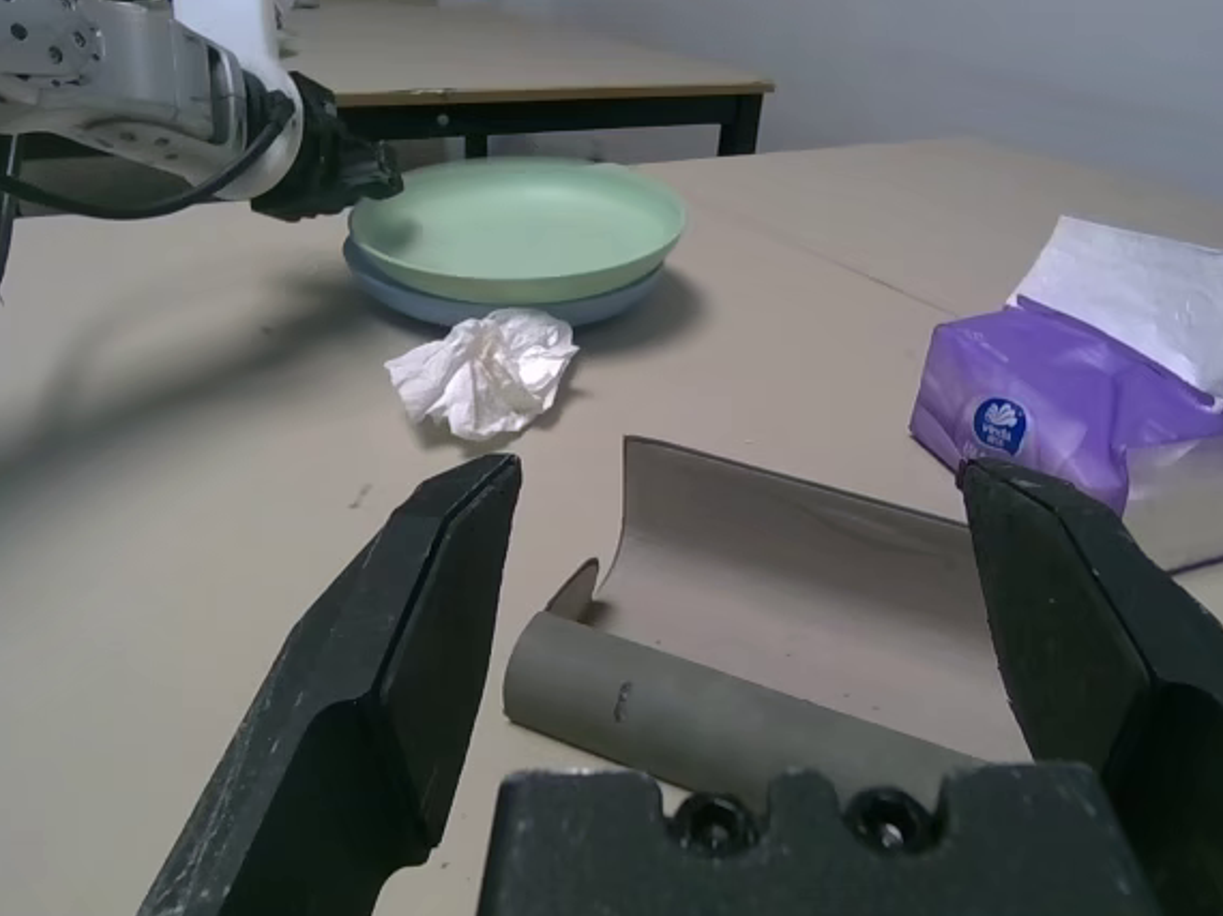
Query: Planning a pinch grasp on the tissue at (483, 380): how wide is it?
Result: 5.4 cm
